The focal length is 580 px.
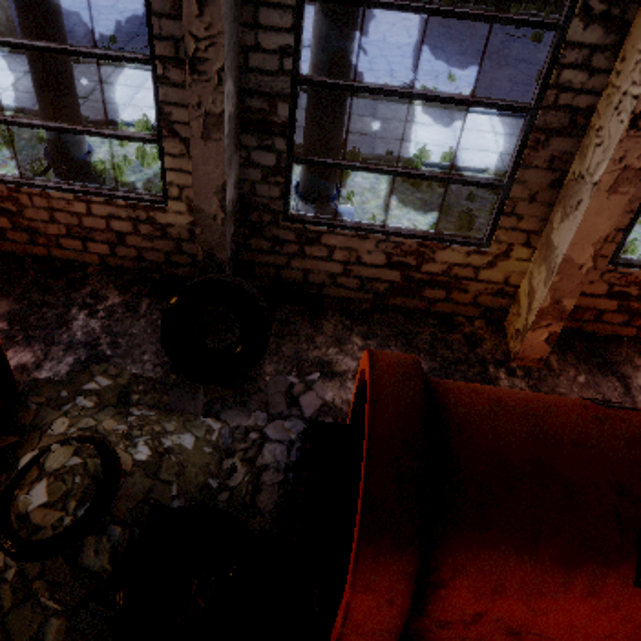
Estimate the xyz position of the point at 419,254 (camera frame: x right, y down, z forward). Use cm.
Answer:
(139, -96, 821)

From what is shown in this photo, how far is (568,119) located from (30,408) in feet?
23.9

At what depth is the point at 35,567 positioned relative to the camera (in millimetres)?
5771

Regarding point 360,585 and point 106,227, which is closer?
point 360,585

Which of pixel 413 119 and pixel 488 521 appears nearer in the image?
pixel 488 521

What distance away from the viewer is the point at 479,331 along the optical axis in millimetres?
8841

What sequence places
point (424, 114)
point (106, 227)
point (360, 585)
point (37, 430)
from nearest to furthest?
point (360, 585), point (37, 430), point (106, 227), point (424, 114)

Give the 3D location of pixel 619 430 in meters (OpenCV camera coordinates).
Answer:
(2.58, 0.91, 5.23)

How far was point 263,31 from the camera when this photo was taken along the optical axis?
241 inches

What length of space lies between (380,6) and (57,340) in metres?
5.95

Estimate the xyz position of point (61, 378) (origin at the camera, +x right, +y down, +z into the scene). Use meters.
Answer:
(-3.33, 0.71, 7.62)

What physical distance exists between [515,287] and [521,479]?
4199mm

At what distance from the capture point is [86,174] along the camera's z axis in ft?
29.8

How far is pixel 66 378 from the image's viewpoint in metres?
7.62

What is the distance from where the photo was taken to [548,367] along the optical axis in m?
8.47

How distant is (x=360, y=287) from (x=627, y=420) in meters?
4.25

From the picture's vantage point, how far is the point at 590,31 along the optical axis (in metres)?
5.81

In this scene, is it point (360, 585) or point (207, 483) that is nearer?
point (360, 585)

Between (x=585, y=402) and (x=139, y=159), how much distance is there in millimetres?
9496

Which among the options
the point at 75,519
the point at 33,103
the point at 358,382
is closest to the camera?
the point at 75,519

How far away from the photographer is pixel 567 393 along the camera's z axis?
8216mm

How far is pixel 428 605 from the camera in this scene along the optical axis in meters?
5.06

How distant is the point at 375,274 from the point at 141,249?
3509 mm
